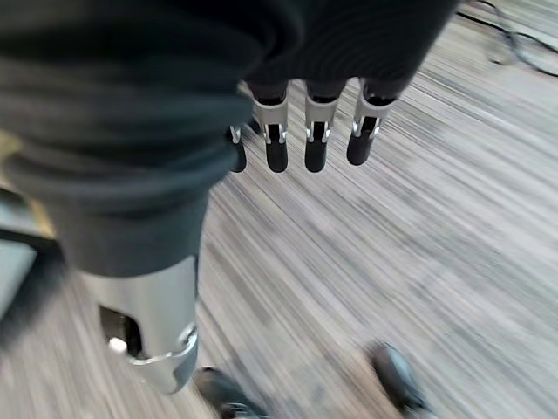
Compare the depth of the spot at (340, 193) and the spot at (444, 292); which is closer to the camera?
The spot at (444, 292).
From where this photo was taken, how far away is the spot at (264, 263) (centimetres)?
68.6 cm.
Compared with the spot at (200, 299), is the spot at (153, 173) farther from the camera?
No.
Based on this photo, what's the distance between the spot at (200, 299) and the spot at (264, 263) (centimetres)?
19.9 cm.
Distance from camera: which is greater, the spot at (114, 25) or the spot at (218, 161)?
The spot at (218, 161).
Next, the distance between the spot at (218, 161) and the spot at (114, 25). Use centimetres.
3.1 cm.
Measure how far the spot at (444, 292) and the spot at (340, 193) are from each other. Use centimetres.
29.5 cm.
